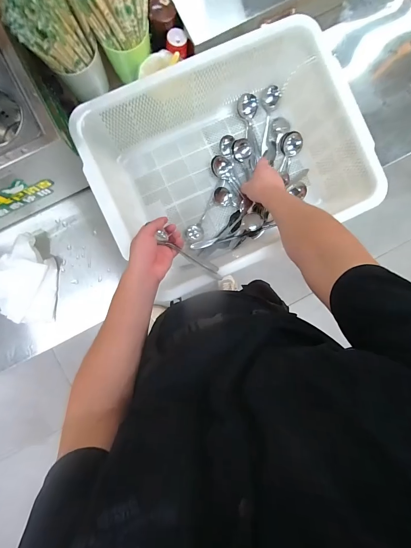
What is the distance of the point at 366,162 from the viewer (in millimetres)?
564

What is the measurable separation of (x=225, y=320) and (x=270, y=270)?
4.057 ft

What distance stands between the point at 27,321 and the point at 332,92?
2.878ft

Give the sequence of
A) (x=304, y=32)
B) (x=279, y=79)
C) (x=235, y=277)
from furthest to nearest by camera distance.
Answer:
(x=235, y=277) > (x=279, y=79) > (x=304, y=32)

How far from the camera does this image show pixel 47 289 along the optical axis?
679 mm

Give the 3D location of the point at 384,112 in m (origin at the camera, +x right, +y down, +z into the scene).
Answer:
(0.475, -0.429, 0.720)

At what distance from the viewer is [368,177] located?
22.54 inches

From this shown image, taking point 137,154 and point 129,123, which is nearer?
point 129,123

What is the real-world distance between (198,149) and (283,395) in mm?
632

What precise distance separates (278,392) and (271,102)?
702mm

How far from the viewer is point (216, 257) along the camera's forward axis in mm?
677

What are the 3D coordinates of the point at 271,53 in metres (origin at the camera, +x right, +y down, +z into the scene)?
(0.146, -0.487, 0.600)

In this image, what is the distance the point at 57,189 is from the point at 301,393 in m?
0.741

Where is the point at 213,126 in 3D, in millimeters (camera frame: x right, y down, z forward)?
(21, -382, 704)

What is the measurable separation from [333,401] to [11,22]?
753 millimetres

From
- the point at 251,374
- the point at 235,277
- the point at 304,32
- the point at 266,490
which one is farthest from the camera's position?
the point at 235,277

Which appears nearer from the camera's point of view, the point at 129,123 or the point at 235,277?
the point at 129,123

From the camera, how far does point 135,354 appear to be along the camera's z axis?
16.31 inches

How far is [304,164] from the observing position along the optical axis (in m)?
0.717

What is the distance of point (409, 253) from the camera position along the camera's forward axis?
1.778m

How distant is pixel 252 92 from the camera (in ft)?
2.232

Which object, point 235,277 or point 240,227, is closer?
point 240,227

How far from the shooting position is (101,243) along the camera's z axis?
690 mm
